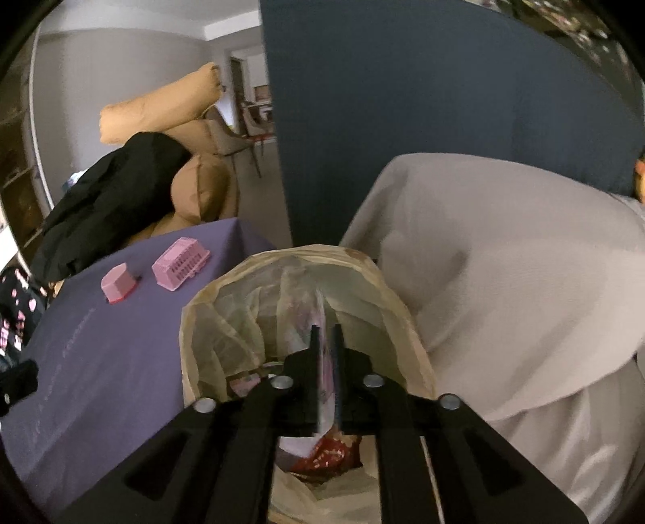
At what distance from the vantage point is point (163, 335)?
23.3 centimetres

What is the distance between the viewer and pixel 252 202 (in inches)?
82.43

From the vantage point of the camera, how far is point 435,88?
24.3 centimetres

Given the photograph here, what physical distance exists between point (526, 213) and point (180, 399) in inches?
12.25

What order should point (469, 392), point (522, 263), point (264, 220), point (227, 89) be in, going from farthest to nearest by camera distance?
point (227, 89) > point (264, 220) > point (469, 392) > point (522, 263)

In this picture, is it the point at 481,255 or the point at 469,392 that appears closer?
the point at 481,255

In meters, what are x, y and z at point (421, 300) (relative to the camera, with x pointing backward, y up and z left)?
(-0.180, -0.023, -0.075)

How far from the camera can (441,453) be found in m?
0.05

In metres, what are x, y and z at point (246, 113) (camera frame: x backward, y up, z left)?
(-2.638, 2.031, 0.991)

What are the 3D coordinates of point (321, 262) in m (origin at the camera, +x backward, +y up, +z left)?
(-0.278, 0.009, 0.002)

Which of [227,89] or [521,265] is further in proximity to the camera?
[227,89]

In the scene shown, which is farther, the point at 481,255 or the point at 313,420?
the point at 481,255

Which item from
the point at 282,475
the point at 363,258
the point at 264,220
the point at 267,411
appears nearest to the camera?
the point at 267,411

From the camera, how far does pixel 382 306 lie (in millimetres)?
220

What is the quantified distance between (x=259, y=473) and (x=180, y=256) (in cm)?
32.1

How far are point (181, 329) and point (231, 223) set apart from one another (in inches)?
10.74

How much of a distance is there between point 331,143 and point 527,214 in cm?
26.5

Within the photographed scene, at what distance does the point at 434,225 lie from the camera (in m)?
0.16

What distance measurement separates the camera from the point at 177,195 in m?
0.54

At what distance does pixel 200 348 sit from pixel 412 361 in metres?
0.19

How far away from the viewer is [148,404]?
165 millimetres

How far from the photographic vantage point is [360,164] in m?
0.33

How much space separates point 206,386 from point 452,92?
17.88 inches
